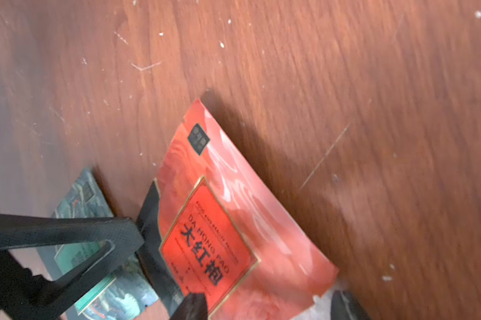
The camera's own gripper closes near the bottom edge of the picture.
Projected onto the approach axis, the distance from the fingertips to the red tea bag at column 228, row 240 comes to 21 millimeters.
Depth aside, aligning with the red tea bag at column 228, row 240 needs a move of 16 millimeters to the left and 8 millimeters up.
